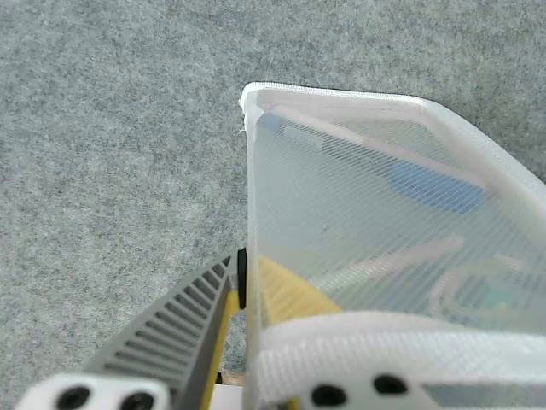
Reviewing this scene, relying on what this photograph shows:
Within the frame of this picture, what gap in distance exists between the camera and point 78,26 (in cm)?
26.7

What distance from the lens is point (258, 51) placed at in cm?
26.9

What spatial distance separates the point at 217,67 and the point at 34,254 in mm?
182

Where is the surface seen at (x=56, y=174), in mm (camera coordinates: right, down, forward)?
(-149, -23, 269)

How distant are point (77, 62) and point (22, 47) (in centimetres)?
4.0

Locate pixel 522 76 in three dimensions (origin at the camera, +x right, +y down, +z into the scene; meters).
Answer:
(0.179, -0.093, 0.275)

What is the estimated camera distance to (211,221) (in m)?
0.265

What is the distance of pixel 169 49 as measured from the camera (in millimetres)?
269

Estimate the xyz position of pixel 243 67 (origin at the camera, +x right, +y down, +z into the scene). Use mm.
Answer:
(-19, -97, 269)

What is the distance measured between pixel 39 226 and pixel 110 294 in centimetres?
6.8

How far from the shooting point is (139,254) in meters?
0.266

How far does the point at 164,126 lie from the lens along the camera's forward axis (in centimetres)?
26.8

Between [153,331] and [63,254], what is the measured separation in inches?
9.09

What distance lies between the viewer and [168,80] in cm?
26.8

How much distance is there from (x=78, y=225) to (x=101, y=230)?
0.053 feet

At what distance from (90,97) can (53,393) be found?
256 mm

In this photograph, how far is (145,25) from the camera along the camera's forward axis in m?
0.268

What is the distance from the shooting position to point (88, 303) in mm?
266
